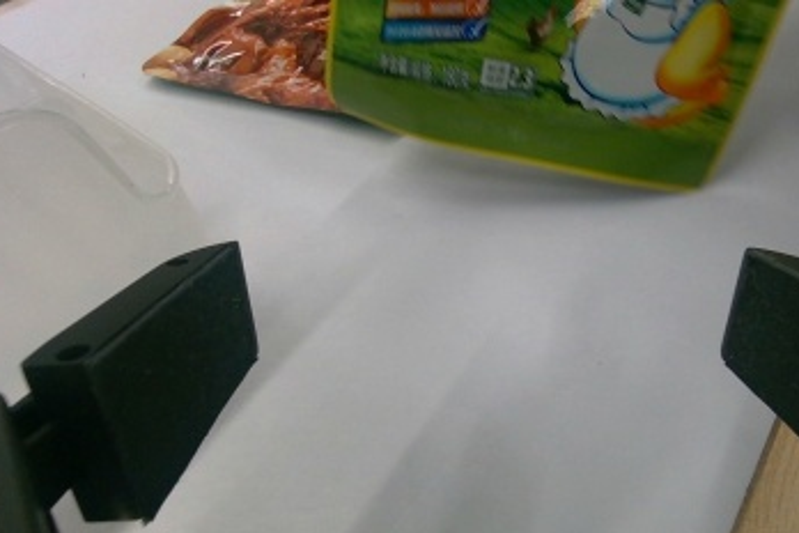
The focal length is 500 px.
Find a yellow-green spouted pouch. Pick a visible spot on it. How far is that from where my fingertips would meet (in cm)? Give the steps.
Where the fingertips would meet: pixel (499, 284), depth ≈ 11.2 cm
Yellow-green spouted pouch: pixel (565, 95), depth ≈ 18.3 cm
Ahead = object depth - fingertip depth = 18.3 - 11.2 = 7.1 cm
Right of the fingertips ≈ 3.1 cm
Down from the fingertips ≈ -6.8 cm
Total distance = sqrt(ahead^2 + right^2 + down^2) = sqrt(7.1^2 + 3.1^2 + (-6.8)^2) = 10.3 cm
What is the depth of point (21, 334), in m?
0.126
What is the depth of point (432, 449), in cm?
14.7
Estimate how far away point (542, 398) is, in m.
0.154
